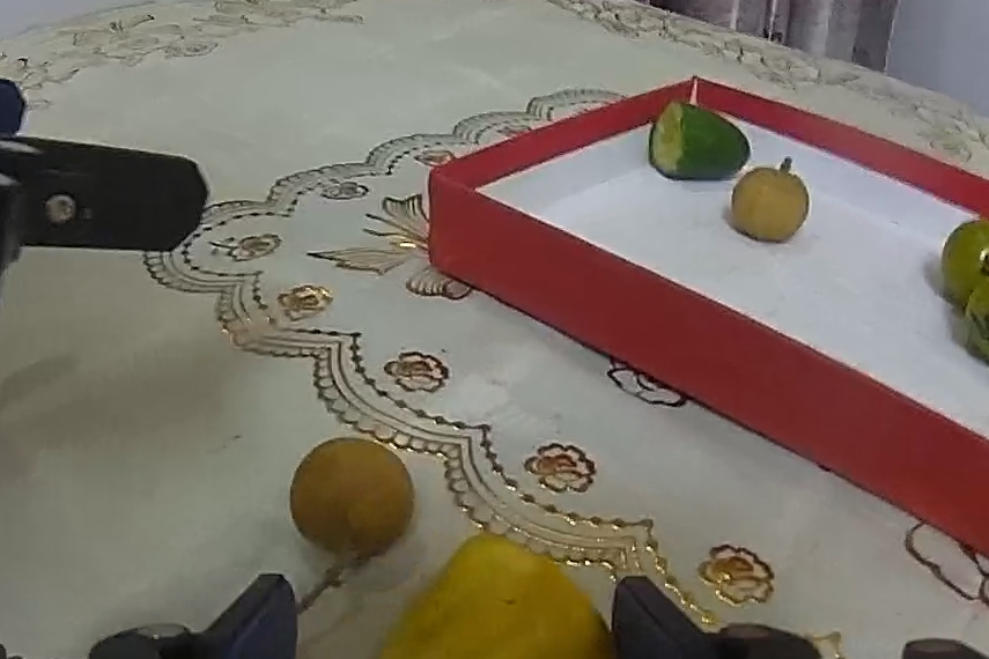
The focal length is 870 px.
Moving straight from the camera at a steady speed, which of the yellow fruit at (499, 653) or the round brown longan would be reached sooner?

the yellow fruit

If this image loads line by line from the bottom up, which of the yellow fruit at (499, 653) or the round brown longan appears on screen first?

the yellow fruit

